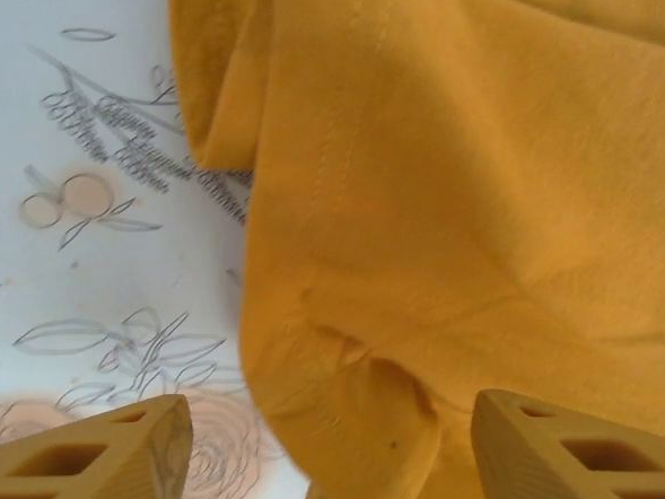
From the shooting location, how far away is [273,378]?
119mm

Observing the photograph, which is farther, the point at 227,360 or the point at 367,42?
the point at 227,360

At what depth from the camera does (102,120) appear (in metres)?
0.108

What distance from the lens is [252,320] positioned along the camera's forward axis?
113 millimetres

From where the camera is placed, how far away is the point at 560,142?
96mm

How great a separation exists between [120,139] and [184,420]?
0.227 feet

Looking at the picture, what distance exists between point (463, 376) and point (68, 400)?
10.4 centimetres

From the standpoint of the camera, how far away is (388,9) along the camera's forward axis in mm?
85

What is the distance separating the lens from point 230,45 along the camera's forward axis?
10.4cm

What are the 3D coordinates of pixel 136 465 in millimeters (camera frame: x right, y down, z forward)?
(-31, 34, 69)

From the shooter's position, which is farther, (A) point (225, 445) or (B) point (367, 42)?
(A) point (225, 445)

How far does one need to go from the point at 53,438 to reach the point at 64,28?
9.1 centimetres

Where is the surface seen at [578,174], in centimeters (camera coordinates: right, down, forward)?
(5.4, -1.7, 9.8)

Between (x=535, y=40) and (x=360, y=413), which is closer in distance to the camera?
(x=535, y=40)

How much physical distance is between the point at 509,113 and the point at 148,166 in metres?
0.087

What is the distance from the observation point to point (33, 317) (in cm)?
10.8

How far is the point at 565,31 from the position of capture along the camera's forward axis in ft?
0.303

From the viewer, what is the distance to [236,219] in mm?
120

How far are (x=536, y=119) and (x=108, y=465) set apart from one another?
0.335ft

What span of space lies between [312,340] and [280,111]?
0.060m

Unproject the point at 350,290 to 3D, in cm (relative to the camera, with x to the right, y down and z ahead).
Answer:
(0.5, 1.0, 11.4)
